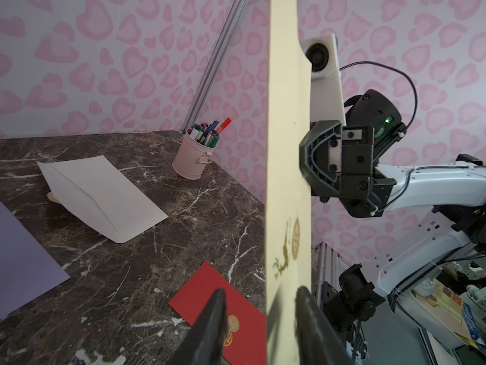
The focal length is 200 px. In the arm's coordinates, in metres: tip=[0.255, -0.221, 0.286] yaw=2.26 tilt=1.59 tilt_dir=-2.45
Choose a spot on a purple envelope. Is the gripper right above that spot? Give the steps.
Purple envelope: at (19, 271)
Where the gripper would land: (261, 297)
Offset right in the image: about -0.199 m
Offset up in the image: about 0.128 m
Image right, in the arm's axes = (cos(yaw), sin(yaw)) = (cos(2.26), sin(2.26)) = (-0.636, 0.772)
Image up, in the arm's axes = (-sin(yaw), cos(yaw)) = (-0.772, -0.636)
Move = offset right * image right + offset up * image up = -0.199 * (-0.636, 0.772) + 0.128 * (-0.772, -0.636) = (0.028, -0.235) m
Target = tip + move = (0.255, -0.221) + (0.028, -0.235) = (0.283, -0.456) m
Distance to move = sqrt(0.028^2 + (-0.235)^2) = 0.237 m
Lined up (within 0.02 m)? 0.237 >= 0.02, so no
